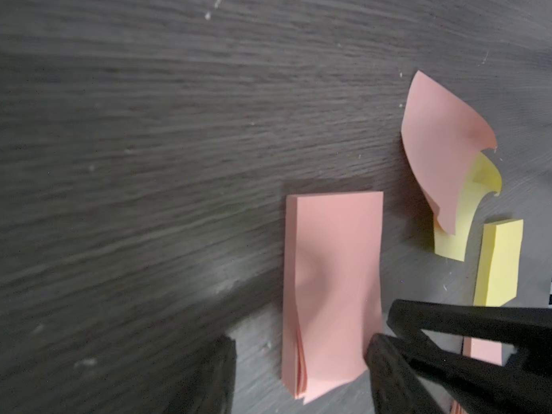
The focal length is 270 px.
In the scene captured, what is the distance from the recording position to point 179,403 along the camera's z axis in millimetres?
68

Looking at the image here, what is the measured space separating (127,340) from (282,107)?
8.3 cm

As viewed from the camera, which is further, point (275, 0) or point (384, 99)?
point (384, 99)

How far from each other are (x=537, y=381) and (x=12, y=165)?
152 mm

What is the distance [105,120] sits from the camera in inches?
2.73

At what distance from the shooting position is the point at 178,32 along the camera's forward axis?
7.5 centimetres

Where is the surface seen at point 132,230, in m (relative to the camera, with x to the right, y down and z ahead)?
(-0.039, 0.006, 0.076)

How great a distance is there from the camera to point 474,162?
0.555 feet

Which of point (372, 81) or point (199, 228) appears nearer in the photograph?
point (199, 228)

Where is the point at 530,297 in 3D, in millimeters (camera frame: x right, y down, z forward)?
(364, 121, 355)

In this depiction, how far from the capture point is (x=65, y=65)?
0.064 m

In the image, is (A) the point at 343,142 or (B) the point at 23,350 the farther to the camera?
(A) the point at 343,142

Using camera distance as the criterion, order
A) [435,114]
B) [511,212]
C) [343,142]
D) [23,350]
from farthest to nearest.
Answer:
1. [511,212]
2. [435,114]
3. [343,142]
4. [23,350]

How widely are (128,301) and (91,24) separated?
6.6cm

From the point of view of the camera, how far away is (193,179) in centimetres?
8.3

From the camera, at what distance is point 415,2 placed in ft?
0.413

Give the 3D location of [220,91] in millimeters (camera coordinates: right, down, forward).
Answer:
(-17, -33, 83)

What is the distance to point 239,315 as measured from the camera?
9.8 cm

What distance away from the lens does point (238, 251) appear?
9.4cm

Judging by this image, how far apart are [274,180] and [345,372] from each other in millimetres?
75

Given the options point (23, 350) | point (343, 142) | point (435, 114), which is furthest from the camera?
point (435, 114)

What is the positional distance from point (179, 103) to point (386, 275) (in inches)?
5.05

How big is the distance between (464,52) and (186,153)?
0.183 m
